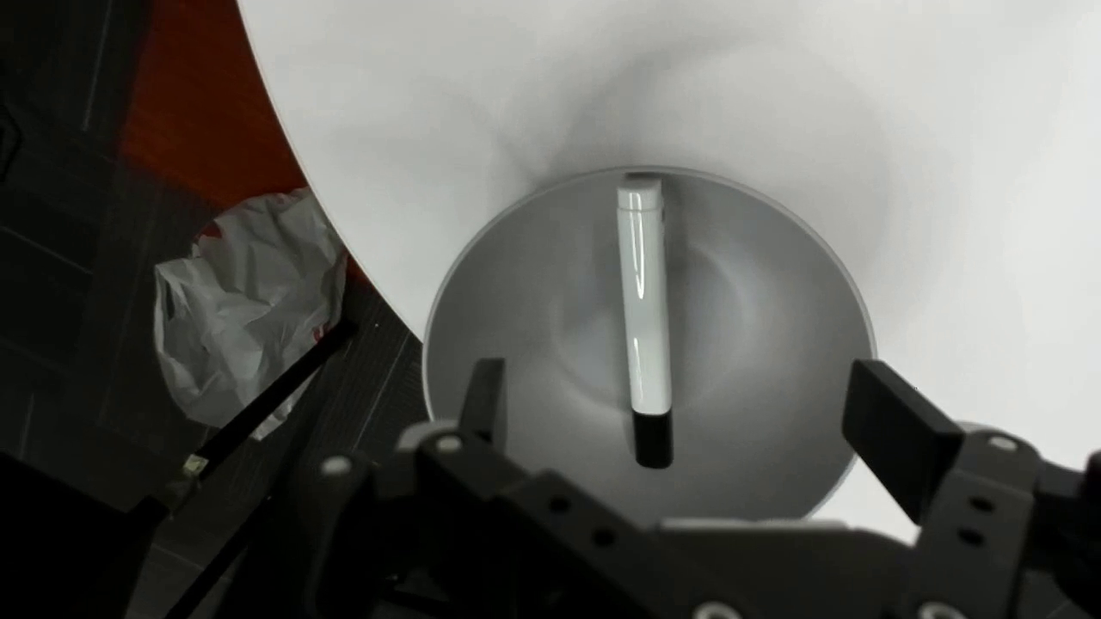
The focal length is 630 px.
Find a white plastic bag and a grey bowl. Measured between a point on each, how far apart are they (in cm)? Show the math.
White plastic bag: at (250, 295), depth: about 90.3 cm
Grey bowl: at (770, 327), depth: about 28.2 cm
Offset across the image: about 53.3 cm
Depth offset = 90.3 - 28.2 = 62.1 cm
Total distance = sqrt(offset across the image^2 + depth offset^2) = sqrt(53.3^2 + 62.1^2) = 81.8 cm
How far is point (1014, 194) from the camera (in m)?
0.261
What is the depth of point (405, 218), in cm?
29.4
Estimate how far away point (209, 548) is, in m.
1.485
